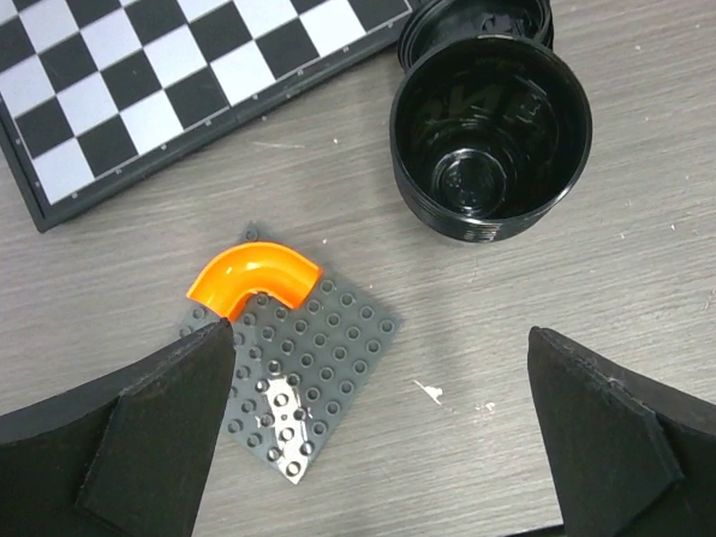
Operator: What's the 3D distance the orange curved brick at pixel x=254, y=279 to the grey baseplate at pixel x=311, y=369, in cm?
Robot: ~7.1 cm
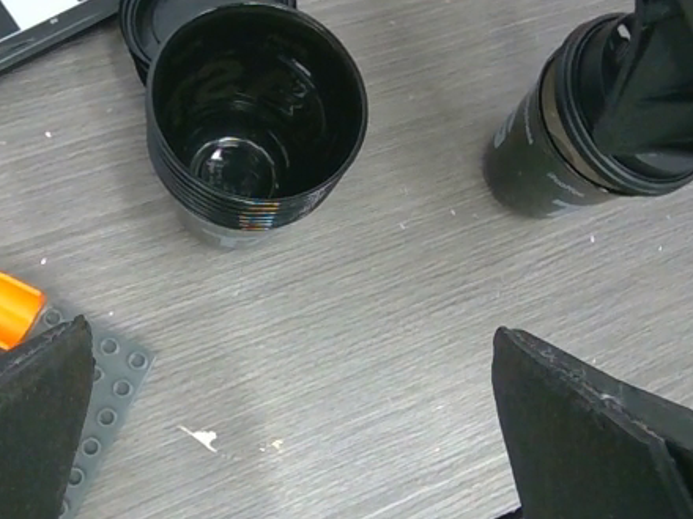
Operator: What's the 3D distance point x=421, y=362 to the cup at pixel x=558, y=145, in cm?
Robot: ~14.2 cm
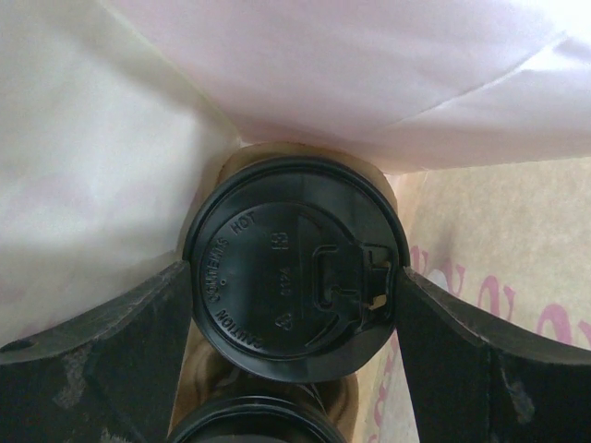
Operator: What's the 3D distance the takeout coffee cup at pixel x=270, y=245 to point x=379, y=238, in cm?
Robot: ~4.0 cm
